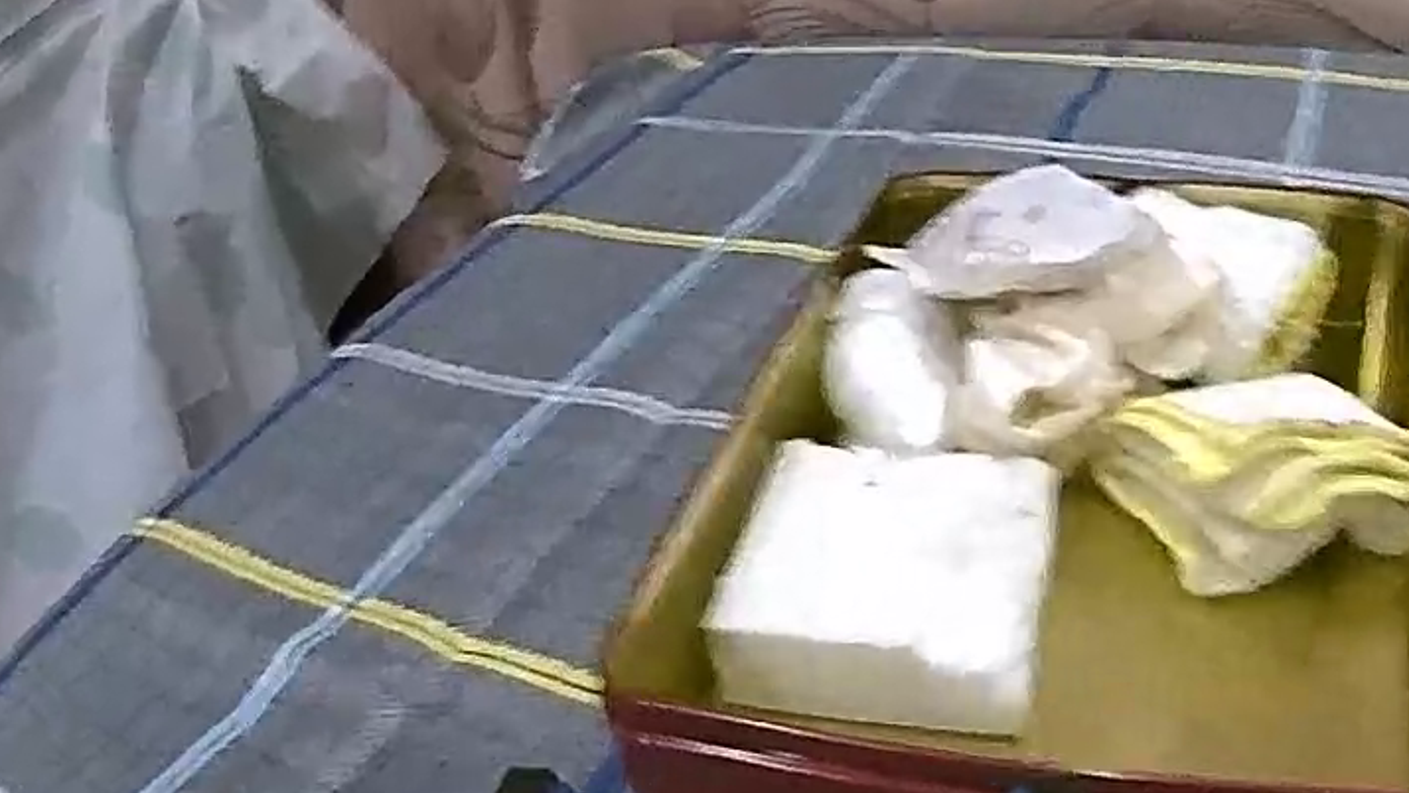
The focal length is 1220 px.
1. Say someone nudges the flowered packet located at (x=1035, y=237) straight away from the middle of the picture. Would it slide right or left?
Right.
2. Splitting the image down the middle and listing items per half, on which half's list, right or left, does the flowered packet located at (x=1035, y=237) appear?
Right.
